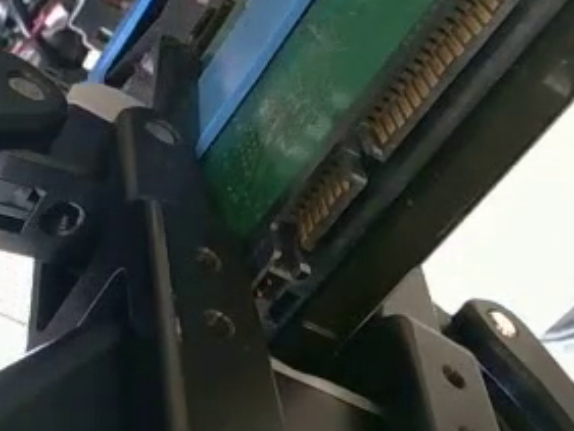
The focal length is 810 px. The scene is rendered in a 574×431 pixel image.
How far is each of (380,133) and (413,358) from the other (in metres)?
0.028

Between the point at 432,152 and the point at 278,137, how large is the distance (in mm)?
24

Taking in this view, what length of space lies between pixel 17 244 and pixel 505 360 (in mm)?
70

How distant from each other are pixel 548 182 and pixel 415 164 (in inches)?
15.31

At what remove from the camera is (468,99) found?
0.315ft

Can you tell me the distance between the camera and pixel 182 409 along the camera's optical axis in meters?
0.072

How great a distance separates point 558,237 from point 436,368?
1.363 ft

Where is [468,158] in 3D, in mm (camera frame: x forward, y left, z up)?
(100, -22, 7)

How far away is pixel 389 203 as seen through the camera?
104mm

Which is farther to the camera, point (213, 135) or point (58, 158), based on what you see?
point (213, 135)

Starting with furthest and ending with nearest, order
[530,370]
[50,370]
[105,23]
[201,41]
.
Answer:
1. [105,23]
2. [201,41]
3. [530,370]
4. [50,370]

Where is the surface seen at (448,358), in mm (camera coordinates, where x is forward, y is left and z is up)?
(105, -20, -18)

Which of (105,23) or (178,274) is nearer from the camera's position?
(178,274)

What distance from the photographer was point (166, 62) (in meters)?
0.141

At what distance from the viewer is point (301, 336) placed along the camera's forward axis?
0.116m

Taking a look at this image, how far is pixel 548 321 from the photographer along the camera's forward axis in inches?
21.05

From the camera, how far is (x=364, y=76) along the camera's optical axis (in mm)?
104

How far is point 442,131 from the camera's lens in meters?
0.098

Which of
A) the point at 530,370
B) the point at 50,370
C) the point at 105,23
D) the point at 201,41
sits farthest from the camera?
the point at 105,23

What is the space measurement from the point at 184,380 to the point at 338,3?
61 millimetres

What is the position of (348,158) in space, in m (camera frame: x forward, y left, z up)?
(0.105, -0.008, 0.007)

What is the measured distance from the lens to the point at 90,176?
10.8 centimetres

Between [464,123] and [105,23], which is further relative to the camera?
[105,23]
